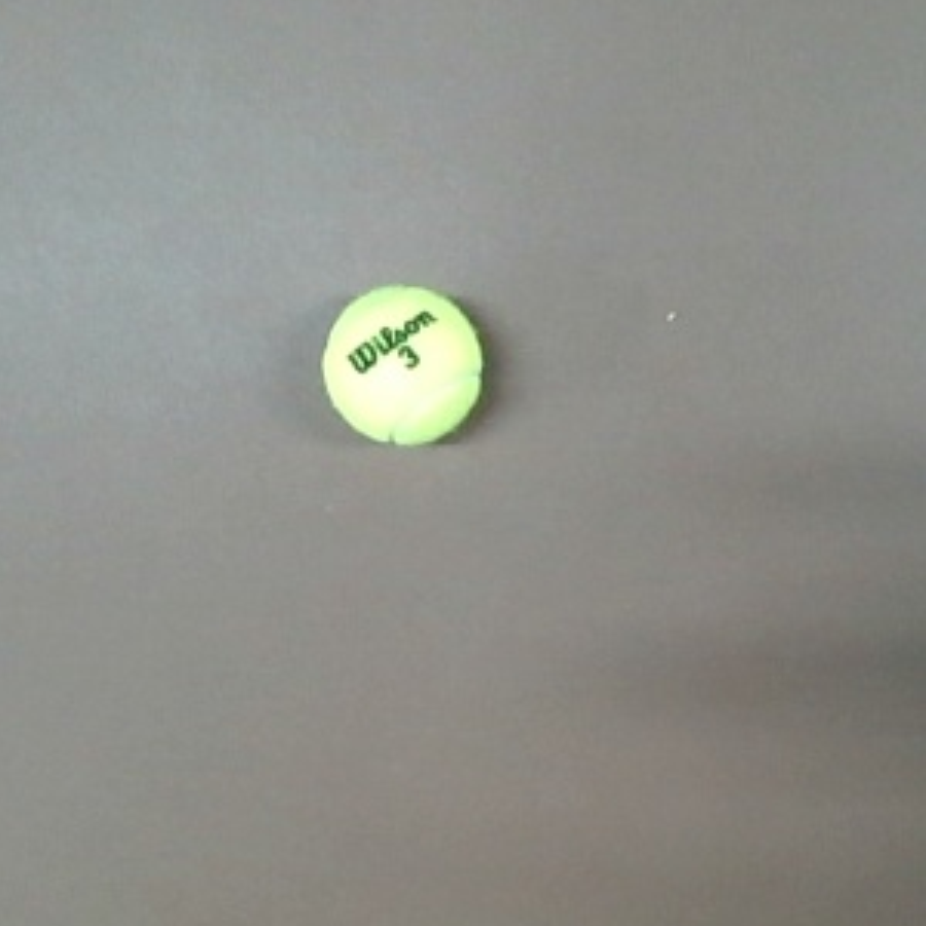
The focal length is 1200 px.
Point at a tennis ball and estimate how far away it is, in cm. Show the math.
Pixel: (402, 365)
Opposite edges: (322, 365), (486, 365)
Span in the image = 486 − 322 = 164 px
Real span ≈ 6.9 cm
Distance from the camera = focal length × real span / span in the image = 1200 × 6.9 / 164 = 50.5 cm
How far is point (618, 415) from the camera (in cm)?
55.7
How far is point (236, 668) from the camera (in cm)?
58.3
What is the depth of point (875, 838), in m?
0.59
